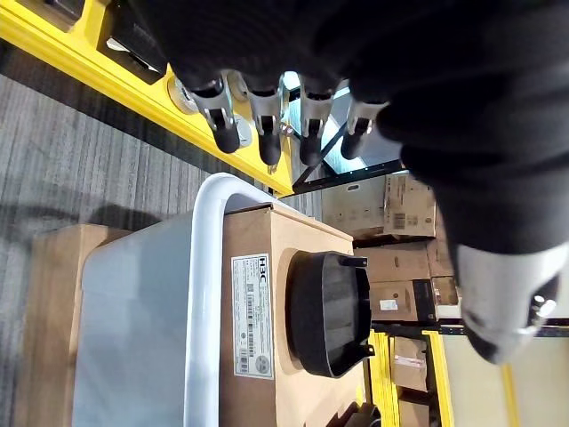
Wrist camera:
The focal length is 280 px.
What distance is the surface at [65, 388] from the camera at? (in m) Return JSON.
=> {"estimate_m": 0.399}
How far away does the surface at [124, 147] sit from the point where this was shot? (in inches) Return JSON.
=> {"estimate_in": 25.0}
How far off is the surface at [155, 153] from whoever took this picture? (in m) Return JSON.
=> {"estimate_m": 0.704}
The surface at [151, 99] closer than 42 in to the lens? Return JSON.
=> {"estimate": true}
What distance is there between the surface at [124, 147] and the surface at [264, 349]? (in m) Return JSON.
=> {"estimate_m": 0.589}
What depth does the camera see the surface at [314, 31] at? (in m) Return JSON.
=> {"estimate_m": 0.061}
